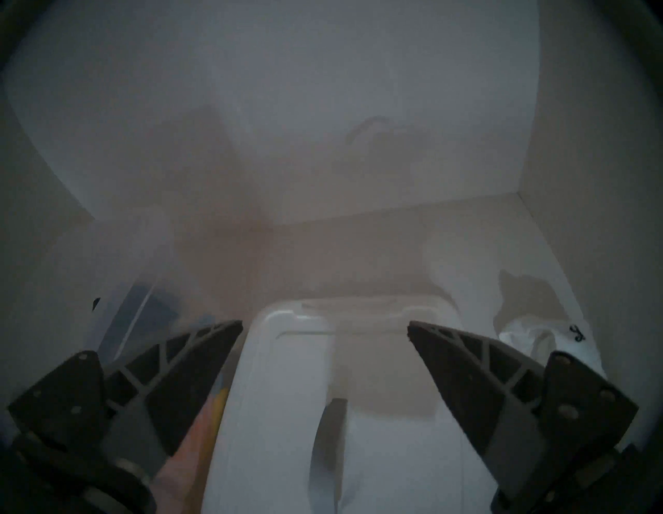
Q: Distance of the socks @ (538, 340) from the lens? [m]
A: 0.258m
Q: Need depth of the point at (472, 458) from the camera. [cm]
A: 20.7cm
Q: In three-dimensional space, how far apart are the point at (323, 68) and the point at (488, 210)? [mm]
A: 348mm
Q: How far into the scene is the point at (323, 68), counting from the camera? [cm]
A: 30.4cm
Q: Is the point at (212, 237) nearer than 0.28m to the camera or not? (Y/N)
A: N
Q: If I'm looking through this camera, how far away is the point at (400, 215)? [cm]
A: 46.5cm
